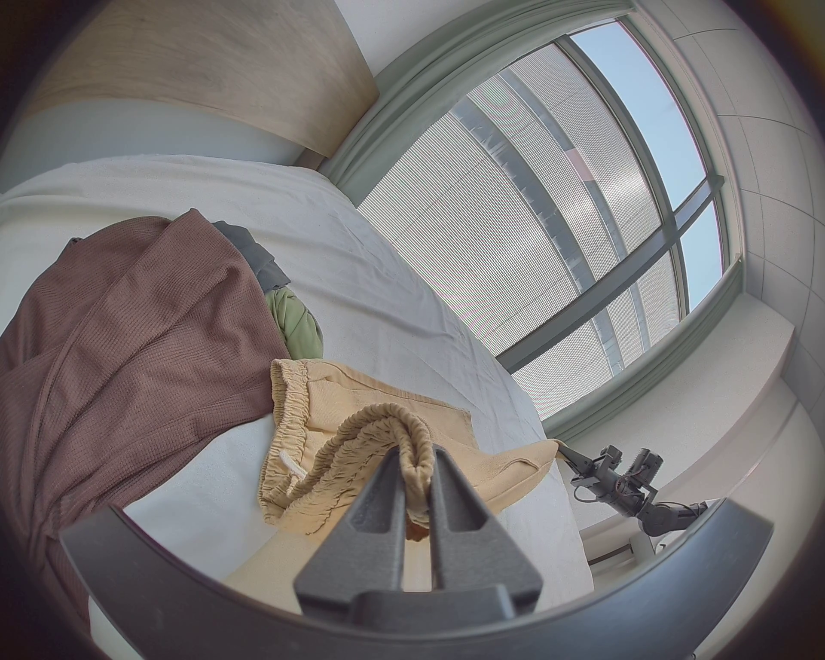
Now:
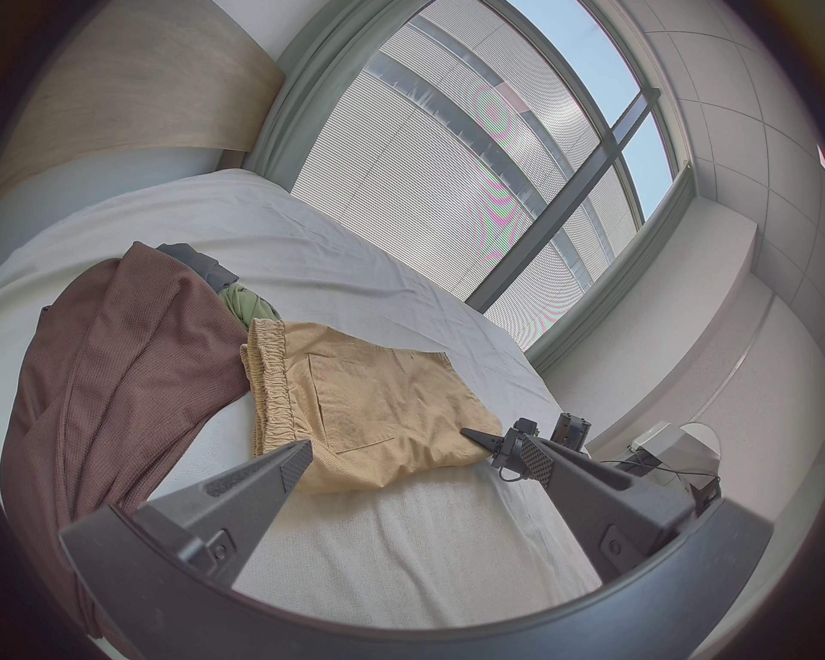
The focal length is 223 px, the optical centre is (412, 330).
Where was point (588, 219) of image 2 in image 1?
[630, 298]
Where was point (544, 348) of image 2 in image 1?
[561, 423]
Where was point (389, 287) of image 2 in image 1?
[430, 328]
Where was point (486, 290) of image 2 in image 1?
[519, 352]
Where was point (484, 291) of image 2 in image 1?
[516, 352]
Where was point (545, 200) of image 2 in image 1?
[593, 271]
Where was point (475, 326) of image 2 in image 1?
[502, 387]
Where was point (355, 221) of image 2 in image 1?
[411, 252]
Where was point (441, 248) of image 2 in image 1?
[486, 299]
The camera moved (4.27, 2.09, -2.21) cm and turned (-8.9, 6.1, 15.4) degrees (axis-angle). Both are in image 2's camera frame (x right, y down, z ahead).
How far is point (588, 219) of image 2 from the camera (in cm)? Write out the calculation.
Same point in image 1: (630, 298)
Lens distortion: too large to triangulate
Depth ≈ 124.0 cm
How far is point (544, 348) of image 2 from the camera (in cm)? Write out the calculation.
Same point in image 1: (561, 423)
Lens distortion: too large to triangulate
Depth ≈ 173.0 cm
